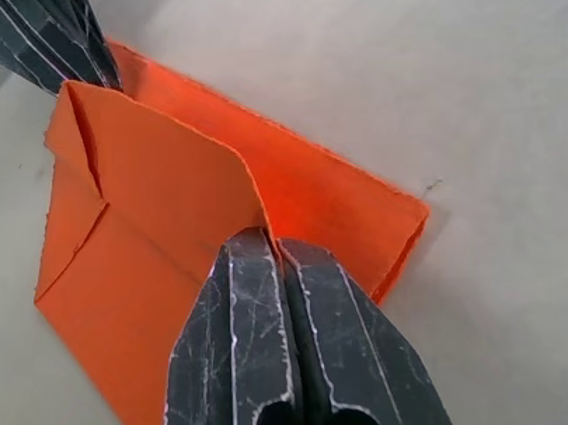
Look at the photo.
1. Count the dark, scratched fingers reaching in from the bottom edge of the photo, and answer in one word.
Two
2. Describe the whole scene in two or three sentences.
A folded piece of orange paper lies on a pale, plain surface. Two dark, scratched gripper fingers reach in from the bottom and pinch an edge of the paper. Another dark, pointed object with light lines touches the paper at the upper left.
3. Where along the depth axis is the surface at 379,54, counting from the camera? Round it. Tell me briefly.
It's 5 inches away.
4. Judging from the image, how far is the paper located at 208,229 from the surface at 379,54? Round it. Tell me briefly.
It's about 2 inches.
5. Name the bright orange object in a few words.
A folded piece of paper
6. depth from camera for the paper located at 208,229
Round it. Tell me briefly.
5 inches or so.
